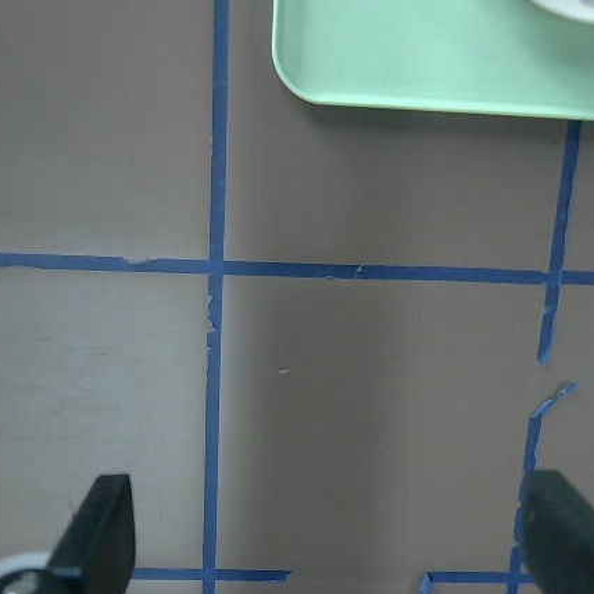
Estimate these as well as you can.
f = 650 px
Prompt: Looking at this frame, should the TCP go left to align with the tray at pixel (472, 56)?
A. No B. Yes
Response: A

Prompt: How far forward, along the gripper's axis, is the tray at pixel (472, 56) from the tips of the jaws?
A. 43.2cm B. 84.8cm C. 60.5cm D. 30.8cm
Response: D

